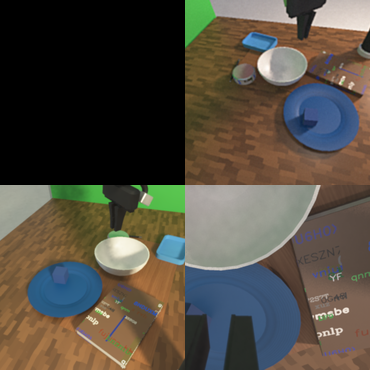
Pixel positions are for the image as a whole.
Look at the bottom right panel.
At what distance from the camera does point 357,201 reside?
0.23 meters

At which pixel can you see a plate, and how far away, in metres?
[219,305], 0.286 metres

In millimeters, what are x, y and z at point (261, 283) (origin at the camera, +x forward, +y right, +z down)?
(264, -21, 8)

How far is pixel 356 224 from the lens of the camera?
22.3 centimetres

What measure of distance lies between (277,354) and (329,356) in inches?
3.62

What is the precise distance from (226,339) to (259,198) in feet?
0.71

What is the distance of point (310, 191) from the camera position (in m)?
0.17

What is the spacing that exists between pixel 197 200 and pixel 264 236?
0.09 meters

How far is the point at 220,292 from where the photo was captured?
0.28m

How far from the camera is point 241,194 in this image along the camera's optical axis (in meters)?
0.22

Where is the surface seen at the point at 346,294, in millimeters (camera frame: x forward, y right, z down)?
(266, 84, 21)

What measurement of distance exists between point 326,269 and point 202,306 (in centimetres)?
17.5

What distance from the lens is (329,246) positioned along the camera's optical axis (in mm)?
233

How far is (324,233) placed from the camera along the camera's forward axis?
22.5 cm

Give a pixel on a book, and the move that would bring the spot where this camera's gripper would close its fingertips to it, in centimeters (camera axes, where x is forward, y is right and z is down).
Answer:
(361, 270), offset (17.2, 11.8, -2.9)

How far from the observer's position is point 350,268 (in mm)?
249
